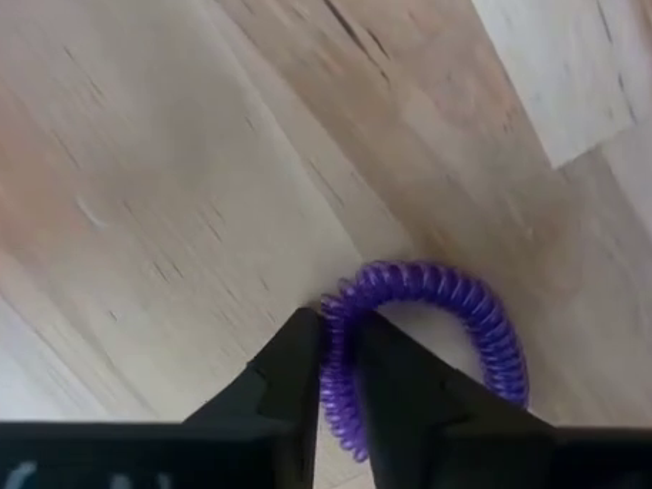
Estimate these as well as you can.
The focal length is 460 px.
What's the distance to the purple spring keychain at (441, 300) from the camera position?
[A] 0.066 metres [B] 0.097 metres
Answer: [B]
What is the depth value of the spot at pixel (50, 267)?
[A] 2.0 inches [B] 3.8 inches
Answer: [B]
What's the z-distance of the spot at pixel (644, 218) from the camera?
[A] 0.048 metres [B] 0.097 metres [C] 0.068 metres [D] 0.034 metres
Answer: [B]
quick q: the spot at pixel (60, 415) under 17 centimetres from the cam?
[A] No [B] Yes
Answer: [B]
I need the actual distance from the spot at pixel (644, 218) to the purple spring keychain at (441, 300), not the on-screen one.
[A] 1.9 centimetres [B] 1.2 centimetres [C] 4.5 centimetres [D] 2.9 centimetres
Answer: [C]
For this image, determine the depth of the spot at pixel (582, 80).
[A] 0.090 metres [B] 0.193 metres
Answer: [A]
